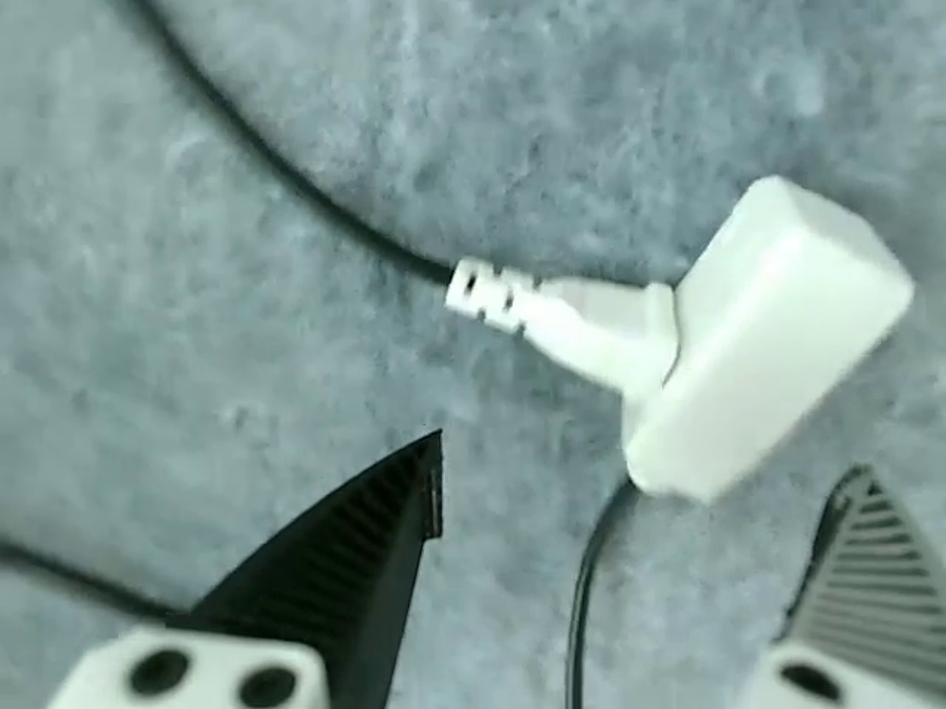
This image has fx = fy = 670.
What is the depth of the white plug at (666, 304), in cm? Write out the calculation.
Real size ≈ 4.3 cm
Endpoints: (593, 382), (785, 179)
Size in the image = √((785 - 593)² + (382 - 179)²) = 279 px
Depth = focal length × real size / size in the image = 670 × 4.3 / 279 = 10.3 cm
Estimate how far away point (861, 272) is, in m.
0.088
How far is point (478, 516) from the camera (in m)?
0.145
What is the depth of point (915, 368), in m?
0.132
